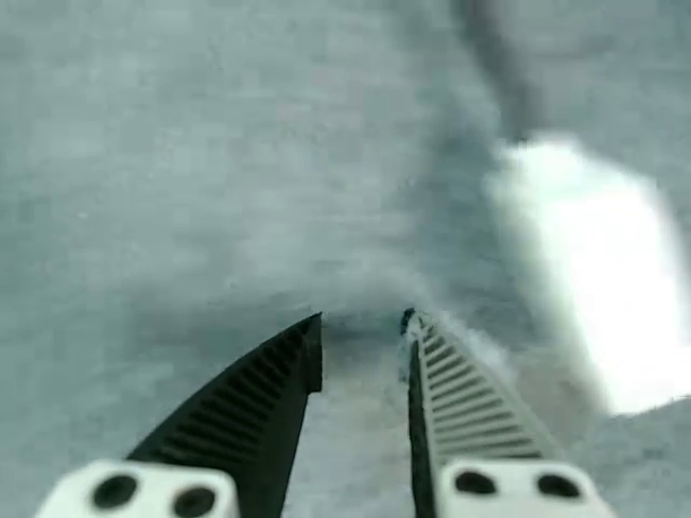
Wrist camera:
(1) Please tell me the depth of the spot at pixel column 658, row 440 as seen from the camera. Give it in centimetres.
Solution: 13.6
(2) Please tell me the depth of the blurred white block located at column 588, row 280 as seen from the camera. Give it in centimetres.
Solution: 11.5
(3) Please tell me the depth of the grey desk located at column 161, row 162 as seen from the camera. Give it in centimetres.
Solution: 10.2
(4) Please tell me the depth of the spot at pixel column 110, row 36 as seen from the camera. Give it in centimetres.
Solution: 9.1
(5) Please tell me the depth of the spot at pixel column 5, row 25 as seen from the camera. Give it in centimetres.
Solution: 9.1
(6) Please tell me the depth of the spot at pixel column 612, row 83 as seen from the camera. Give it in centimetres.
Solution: 9.5
